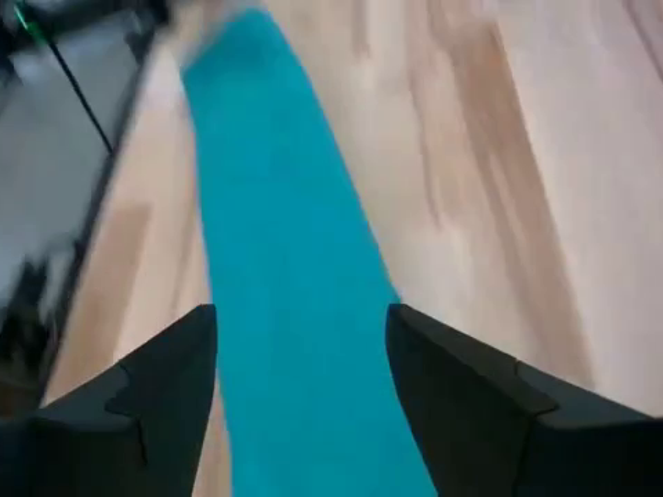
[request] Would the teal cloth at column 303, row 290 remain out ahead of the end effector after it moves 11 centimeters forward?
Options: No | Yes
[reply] Yes
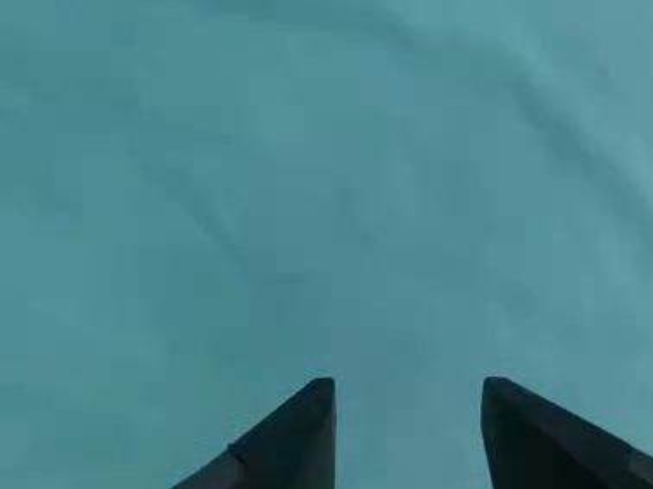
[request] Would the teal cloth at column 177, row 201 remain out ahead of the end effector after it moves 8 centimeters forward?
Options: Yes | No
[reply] No
